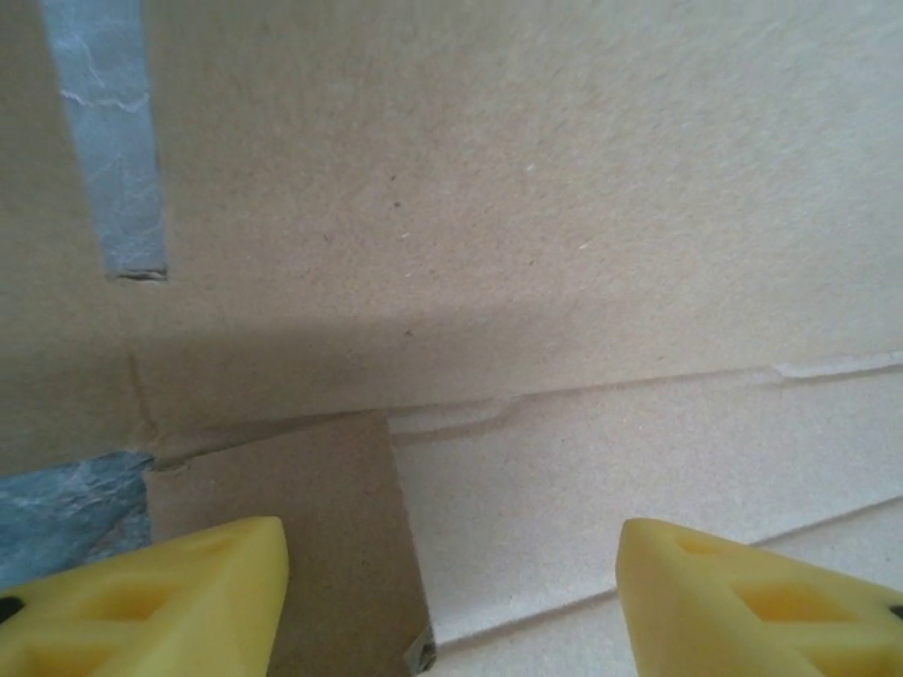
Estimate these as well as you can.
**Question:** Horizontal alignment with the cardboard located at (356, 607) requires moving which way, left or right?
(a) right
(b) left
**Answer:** b

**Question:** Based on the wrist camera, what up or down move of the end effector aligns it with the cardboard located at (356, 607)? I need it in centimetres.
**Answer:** 1.4 cm down

